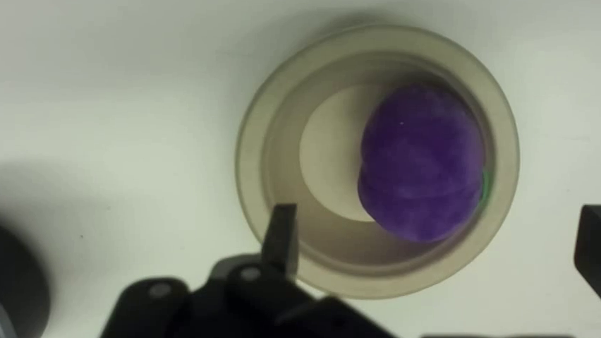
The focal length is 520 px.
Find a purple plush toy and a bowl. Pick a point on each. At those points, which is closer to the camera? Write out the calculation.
Purple plush toy: pixel (422, 163), depth: about 25.8 cm
Bowl: pixel (329, 159), depth: about 31.8 cm
Comparison: 25.8 < 31.8
Answer: purple plush toy
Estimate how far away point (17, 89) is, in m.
0.299
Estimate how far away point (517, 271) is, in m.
0.351
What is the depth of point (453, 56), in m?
0.274
